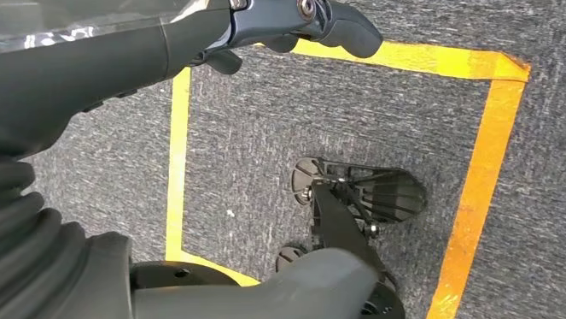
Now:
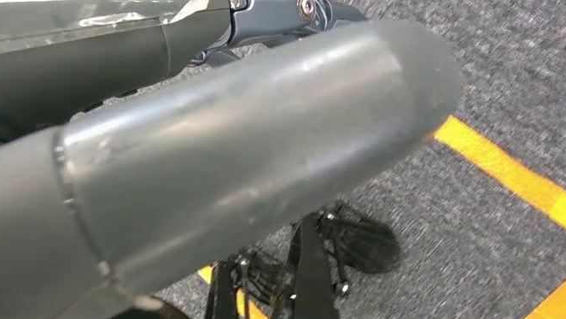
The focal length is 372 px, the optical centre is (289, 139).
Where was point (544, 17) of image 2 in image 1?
out of view
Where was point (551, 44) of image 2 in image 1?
out of view
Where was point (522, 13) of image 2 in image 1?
out of view
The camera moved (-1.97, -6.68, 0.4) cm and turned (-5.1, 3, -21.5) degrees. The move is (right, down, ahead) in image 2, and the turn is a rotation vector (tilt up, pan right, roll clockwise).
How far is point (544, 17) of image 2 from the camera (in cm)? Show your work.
In image 1: out of view, so can't triangulate
Depth by eye ≈ 35.2 cm
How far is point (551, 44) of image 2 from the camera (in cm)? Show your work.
In image 1: out of view, so can't triangulate
Depth by eye ≈ 35.3 cm
